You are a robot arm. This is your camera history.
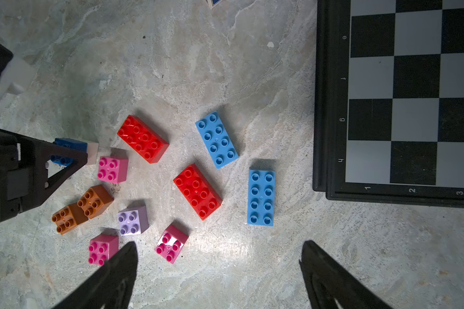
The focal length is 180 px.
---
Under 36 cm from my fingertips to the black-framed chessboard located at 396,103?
Yes
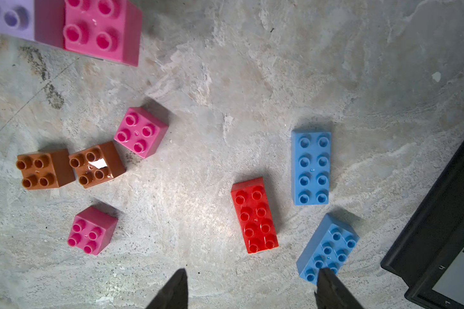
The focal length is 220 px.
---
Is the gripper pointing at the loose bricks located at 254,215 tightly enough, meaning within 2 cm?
No
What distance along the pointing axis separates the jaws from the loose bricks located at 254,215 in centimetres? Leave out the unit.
9.5
